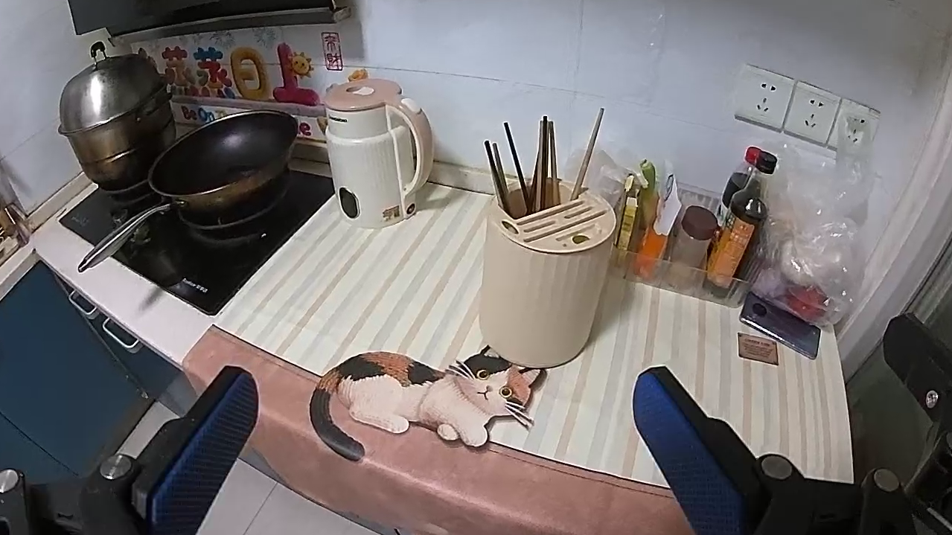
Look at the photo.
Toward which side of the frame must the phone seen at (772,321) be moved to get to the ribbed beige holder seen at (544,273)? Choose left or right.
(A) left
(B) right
A
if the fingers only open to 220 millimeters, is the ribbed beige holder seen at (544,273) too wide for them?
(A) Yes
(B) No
B
